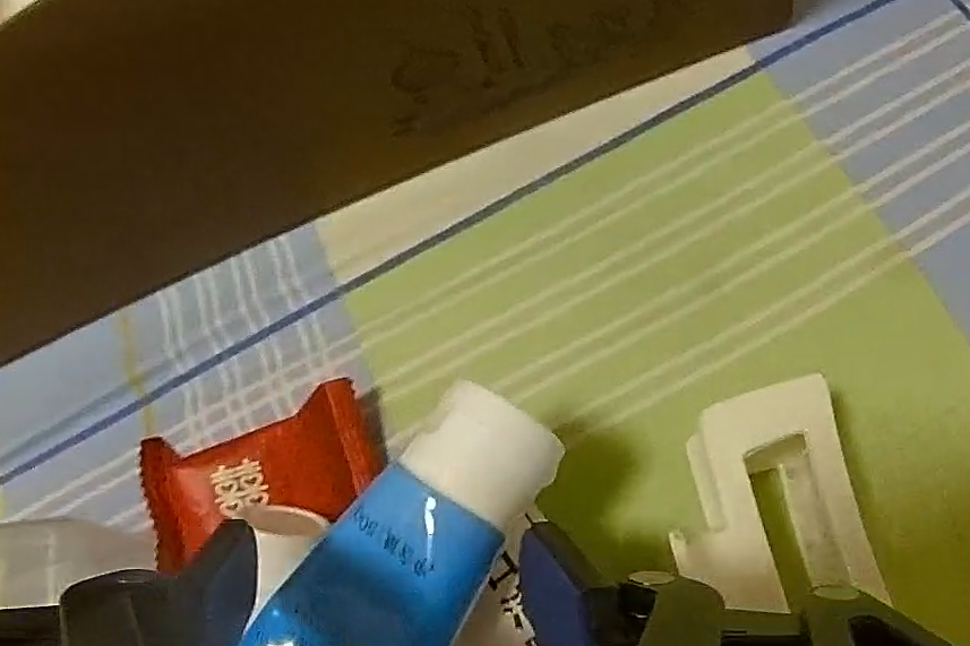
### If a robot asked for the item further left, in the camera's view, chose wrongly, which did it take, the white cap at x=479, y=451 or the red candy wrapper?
the white cap

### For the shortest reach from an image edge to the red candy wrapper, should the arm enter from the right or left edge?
left

